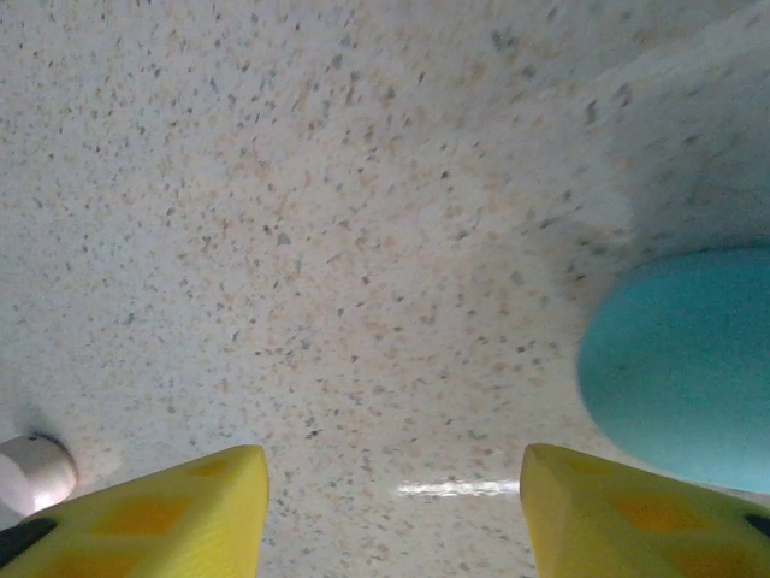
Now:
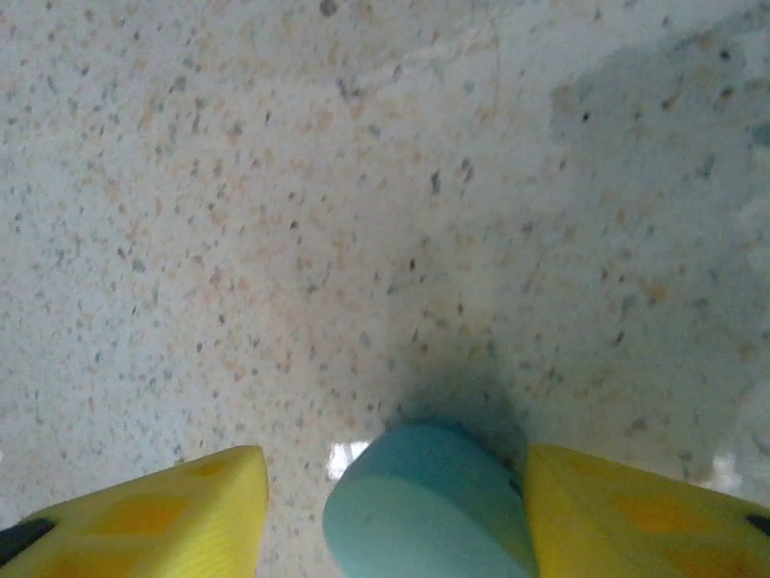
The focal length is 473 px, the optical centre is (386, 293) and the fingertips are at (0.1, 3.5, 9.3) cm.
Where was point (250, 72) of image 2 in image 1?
[407, 41]
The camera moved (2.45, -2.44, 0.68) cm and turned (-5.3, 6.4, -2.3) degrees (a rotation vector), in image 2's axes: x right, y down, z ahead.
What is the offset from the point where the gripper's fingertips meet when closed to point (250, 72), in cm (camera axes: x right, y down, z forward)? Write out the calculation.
In image 1: (407, 41)
Lens distortion: small
With the camera's turn undone = (407, 41) rotated by (5.3, -6.4, 2.3) degrees = (365, -18)
Parallax in x = 365 - 250 = 115 px
Pixels from centre = 365 - 386 = -21 px
Depth = (focal length * move right - pixels from centre * move ahead) / parallax = (473 * 2.45 - (-21) * 0.68) / 115 = (1158.85 - (-14.28)) / 115 = 1173.13 / 115 = 10.2 cm
Right of the camera = (x - centre x) * depth / focal length = (250 - 386) * 10.2 / 473 = -2.9 cm
Down from the camera = (y - centre y) * depth / focal length = (72 - 293) * 10.2 / 473 = -4.8 cm
Offset = (right, down, depth) - fingertips = (-2.9, -4.8, 10.2) - (0.1, 3.5, 9.3) = (-3.0, -8.3, 0.9) cm
Would the fingertips close on that exact spot? no
